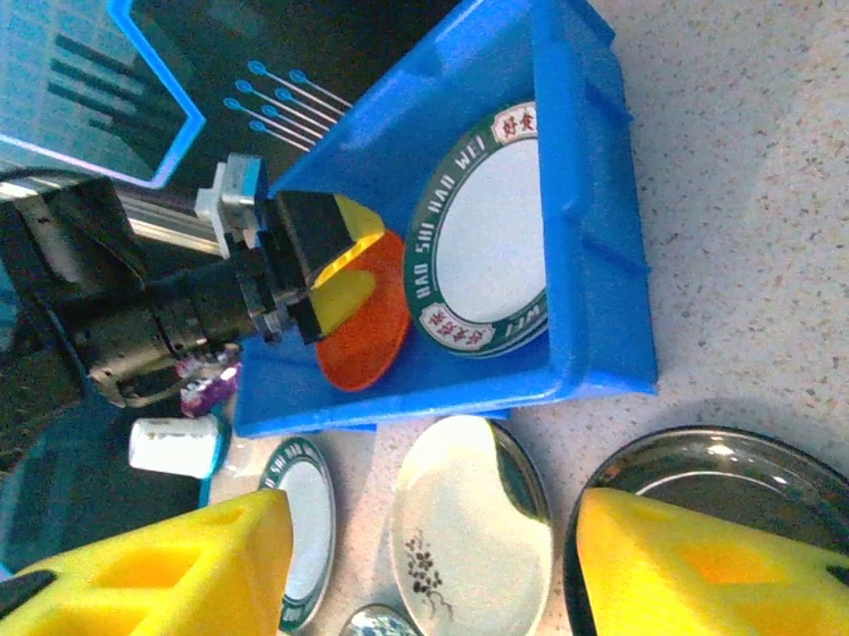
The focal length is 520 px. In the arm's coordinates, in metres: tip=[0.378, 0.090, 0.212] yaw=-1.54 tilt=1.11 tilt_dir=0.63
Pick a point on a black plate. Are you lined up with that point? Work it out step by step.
Black plate: pixel (744, 477)
Going straight down, the gripper lands at: (790, 517)
Error right in the picture ≈ -0.013 m
Error up in the picture ≈ 0.016 m
Picture right, in the arm's axes = (cos(yaw), sin(yaw)) = (cos(-1.54), sin(-1.54)) = (0.031, -1.000)
Picture up, in the arm's axes = (-sin(yaw), cos(yaw)) = (1.000, 0.031)
Move = error right · picture right + error up · picture up = -0.013 · (0.031, -1.000) + 0.016 · (1.000, 0.031) = (0.016, 0.013) m
Goal = tip + move = (0.378, 0.090) + (0.016, 0.013) = (0.394, 0.103) m
Distance to move = √(0.016² + 0.013²) = 0.021 m
Lined up (within 0.02 m)? 0.021 ≥ 0.02, so no
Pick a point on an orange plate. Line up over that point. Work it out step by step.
Orange plate: pixel (361, 350)
Going straight down, the gripper lands at: (790, 517)
Error right in the picture ≈ -0.308 m
Error up in the picture ≈ 0.150 m
Picture right, in the arm's axes = (cos(yaw), sin(yaw)) = (cos(-1.54), sin(-1.54)) = (0.031, -1.000)
Picture up, in the arm's axes = (-sin(yaw), cos(yaw)) = (1.000, 0.031)
Move = error right · picture right + error up · picture up = -0.308 · (0.031, -1.000) + 0.150 · (1.000, 0.031) = (0.140, 0.313) m
Goal = tip + move = (0.378, 0.090) + (0.140, 0.313) = (0.518, 0.403) m
Distance to move = √(0.140² + 0.313²) = 0.343 m
Lined up to begin with (within 0.02 m)? 0.343 ≥ 0.02, so no
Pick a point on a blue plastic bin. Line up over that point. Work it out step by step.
Blue plastic bin: pixel (499, 53)
Going straight down, the gripper lands at: (790, 517)
Error right in the picture ≈ -0.080 m
Error up in the picture ≈ 0.280 m
Picture right, in the arm's axes = (cos(yaw), sin(yaw)) = (cos(-1.54), sin(-1.54)) = (0.031, -1.000)
Picture up, in the arm's axes = (-sin(yaw), cos(yaw)) = (1.000, 0.031)
Move = error right · picture right + error up · picture up = -0.080 · (0.031, -1.000) + 0.280 · (1.000, 0.031) = (0.278, 0.089) m
Goal = tip + move = (0.378, 0.090) + (0.278, 0.089) = (0.656, 0.179) m
Distance to move = √(0.278² + 0.089²) = 0.292 m
Lined up to begin with (within 0.02 m)? 0.292 ≥ 0.02, so no
